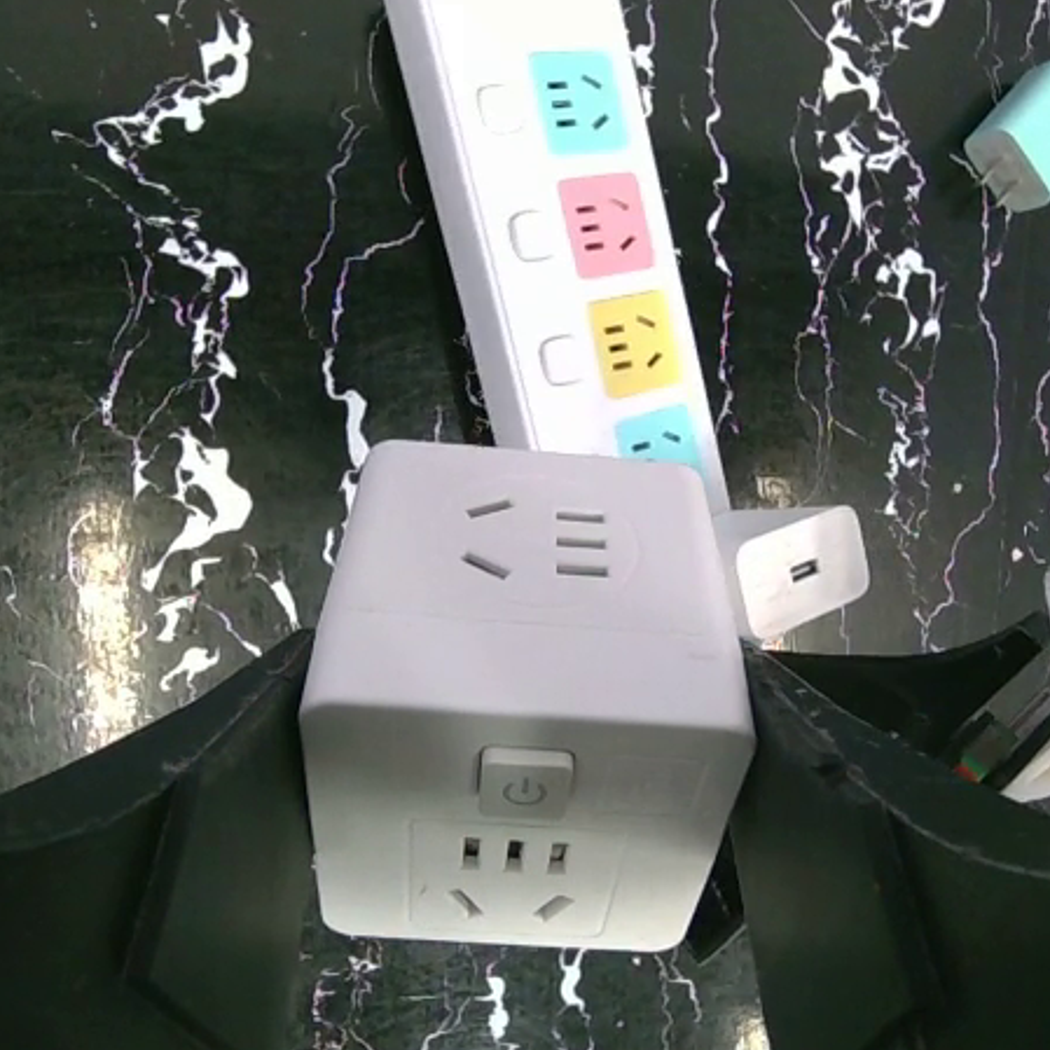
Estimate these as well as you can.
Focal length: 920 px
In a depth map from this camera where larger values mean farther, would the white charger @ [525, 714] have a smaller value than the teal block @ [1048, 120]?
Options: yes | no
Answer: yes
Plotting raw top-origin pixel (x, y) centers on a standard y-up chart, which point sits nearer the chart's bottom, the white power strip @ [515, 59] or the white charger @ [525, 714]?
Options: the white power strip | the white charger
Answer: the white power strip
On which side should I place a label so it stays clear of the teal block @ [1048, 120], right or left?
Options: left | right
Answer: left
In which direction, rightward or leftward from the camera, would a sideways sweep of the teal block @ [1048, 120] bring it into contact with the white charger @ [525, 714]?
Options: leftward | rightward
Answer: leftward
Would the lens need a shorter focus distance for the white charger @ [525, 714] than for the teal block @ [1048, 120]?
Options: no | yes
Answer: yes
